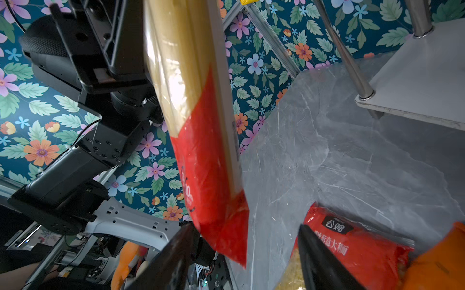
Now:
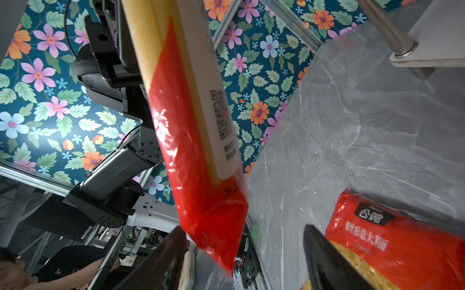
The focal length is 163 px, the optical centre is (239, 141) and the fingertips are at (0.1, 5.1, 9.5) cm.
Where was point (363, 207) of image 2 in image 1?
[329, 218]
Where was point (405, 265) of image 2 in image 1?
[360, 266]
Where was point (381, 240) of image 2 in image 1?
[343, 246]
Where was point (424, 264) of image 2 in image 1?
[373, 265]
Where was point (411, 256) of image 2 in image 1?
[364, 259]
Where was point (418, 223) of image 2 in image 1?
[369, 232]
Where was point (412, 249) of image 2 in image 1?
[365, 253]
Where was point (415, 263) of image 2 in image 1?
[367, 264]
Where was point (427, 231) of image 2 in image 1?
[375, 239]
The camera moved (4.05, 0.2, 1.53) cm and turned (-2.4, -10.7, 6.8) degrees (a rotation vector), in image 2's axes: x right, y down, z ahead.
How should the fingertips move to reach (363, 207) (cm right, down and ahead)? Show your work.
In image 1: (329, 218)
Lens distortion: small
Corrected for the turn = (329, 218) rotated by (2.4, 10.7, -6.8) degrees = (381, 206)
Shift in x = 381 − 363 = 18 px
Pixels from centre = 381 − 239 = 142 px
Depth = (focal length × move right − pixels from centre × move ahead) / shift = (163 × 4.05 − 142 × 1.53) / 18 = (660.15 − 217.26) / 18 = 442.89 / 18 = 24.6 cm
Right of the camera ≈ 18.7 cm
Down from the camera ≈ 9.4 cm
Offset = (right, down, depth) − fingertips = (18.7, 9.4, 24.6) − (0.1, 5.1, 9.5) = (18.6, 4.3, 15.1) cm
Between the fingers? no
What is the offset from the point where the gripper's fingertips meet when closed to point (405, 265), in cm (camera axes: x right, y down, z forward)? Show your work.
In image 1: (360, 266)
Lens distortion: small
Corrected for the turn = (360, 266) rotated by (2.4, 10.7, -6.8) degrees = (427, 258)
Shift in x = 427 − 405 = 22 px
Pixels from centre = 427 − 239 = 188 px
Depth = (focal length × move right − pixels from centre × move ahead) / shift = (163 × 4.05 − 188 × 1.53) / 22 = (660.15 − 287.64) / 22 = 372.51 / 22 = 16.9 cm
Right of the camera ≈ 17.2 cm
Down from the camera ≈ 12.2 cm
Offset = (right, down, depth) − fingertips = (17.2, 12.2, 16.9) − (0.1, 5.1, 9.5) = (17.1, 7.1, 7.4) cm
Between the fingers? no
